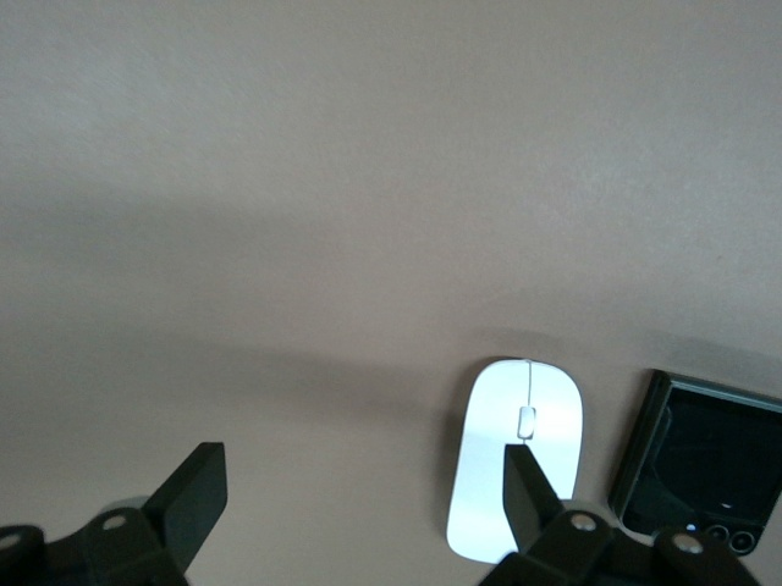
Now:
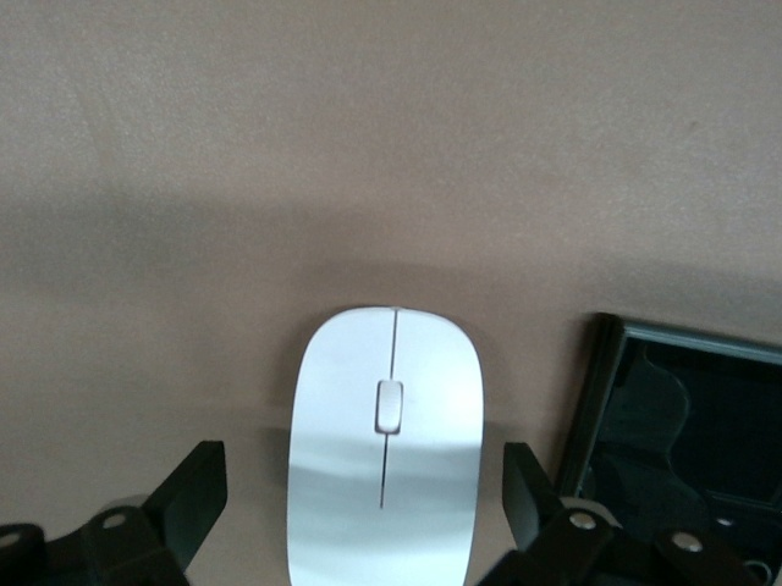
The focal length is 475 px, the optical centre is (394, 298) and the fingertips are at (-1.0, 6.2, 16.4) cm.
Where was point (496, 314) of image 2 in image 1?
[587, 367]
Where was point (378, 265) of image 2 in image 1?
[514, 332]
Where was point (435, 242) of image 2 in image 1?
[554, 320]
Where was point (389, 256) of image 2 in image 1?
[522, 327]
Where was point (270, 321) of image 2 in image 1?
[447, 363]
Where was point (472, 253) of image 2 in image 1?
[574, 327]
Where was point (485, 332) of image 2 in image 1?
[580, 378]
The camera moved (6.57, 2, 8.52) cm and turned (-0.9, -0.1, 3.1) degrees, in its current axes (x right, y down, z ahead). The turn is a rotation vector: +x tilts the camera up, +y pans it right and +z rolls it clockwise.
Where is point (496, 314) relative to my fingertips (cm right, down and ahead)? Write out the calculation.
Same point in image 1: (587, 367)
Lens distortion: small
Without the rotation = (587, 367) rotated by (0.9, 0.1, -3.1) degrees = (591, 349)
Parallax in x = 591 - 496 = 95 px
Pixels from centre = 591 - 394 = 197 px
Depth = (focal length * move right - pixels from centre * move ahead) / parallax = (475 * 6.57 - 197 * 8.52) / 95 = (3120.75 - 1678.44) / 95 = 1442.31 / 95 = 15.2 cm
Right of the camera = (x - centre x) * depth / focal length = (496 - 394) * 15.2 / 475 = 3.3 cm
Down from the camera = (y - centre y) * depth / focal length = (314 - 298) * 15.2 / 475 = 0.5 cm
From the fingertips = (right, down, depth) - fingertips = (3.3, 0.5, 15.2) - (-1.0, 6.2, 16.4) = (4.3, -5.7, -1.2) cm
If I closed now, would that point be between the fingertips? no
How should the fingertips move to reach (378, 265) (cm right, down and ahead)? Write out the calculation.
Same point in image 1: (514, 332)
Lens distortion: small
Without the rotation = (514, 332) rotated by (0.9, 0.1, -3.1) degrees = (516, 318)
Parallax in x = 516 - 378 = 138 px
Pixels from centre = 516 - 394 = 122 px
Depth = (focal length * move right - pixels from centre * move ahead) / parallax = (475 * 6.57 - 122 * 8.52) / 138 = (3120.75 - 1039.44) / 138 = 2081.31 / 138 = 15.1 cm
Right of the camera = (x - centre x) * depth / focal length = (378 - 394) * 15.1 / 475 = -0.5 cm
Down from the camera = (y - centre y) * depth / focal length = (265 - 298) * 15.1 / 475 = -1.0 cm
From the fingertips = (right, down, depth) - fingertips = (-0.5, -1.0, 15.1) - (-1.0, 6.2, 16.4) = (0.5, -7.2, -1.3) cm
If I closed now, would that point be between the fingertips? no
